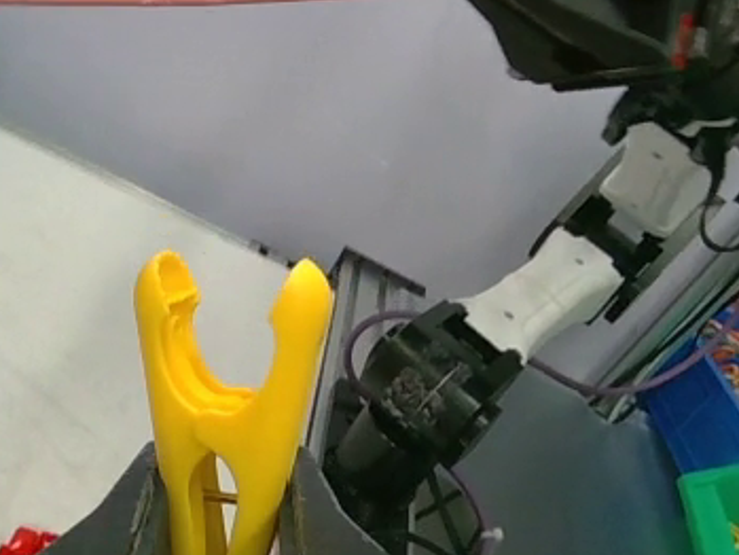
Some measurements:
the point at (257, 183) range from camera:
80.7 centimetres
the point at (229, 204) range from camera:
81.8 centimetres
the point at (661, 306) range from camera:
81.2 centimetres
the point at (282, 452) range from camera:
11.3 centimetres
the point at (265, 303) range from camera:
70.3 centimetres
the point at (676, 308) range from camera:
80.2 centimetres
